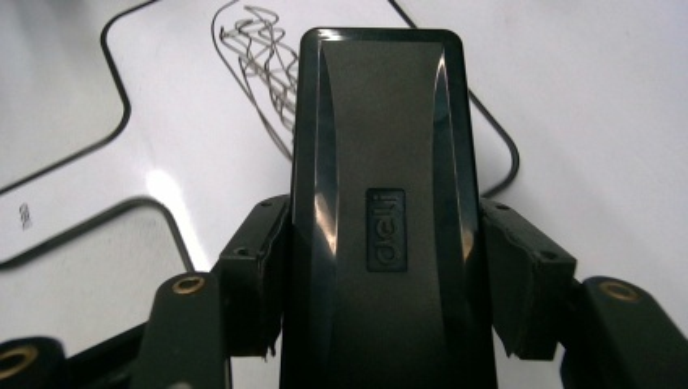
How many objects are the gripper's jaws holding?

Just one.

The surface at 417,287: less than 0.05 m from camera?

no

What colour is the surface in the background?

The background surface is white or pale grey.

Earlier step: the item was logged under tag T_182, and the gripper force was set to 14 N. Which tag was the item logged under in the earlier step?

T_182

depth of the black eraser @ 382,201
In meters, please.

0.079

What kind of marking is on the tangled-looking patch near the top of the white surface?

It is a messy scribble of dark, looping lines.

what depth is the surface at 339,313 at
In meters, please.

0.075

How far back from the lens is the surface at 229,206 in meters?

0.168

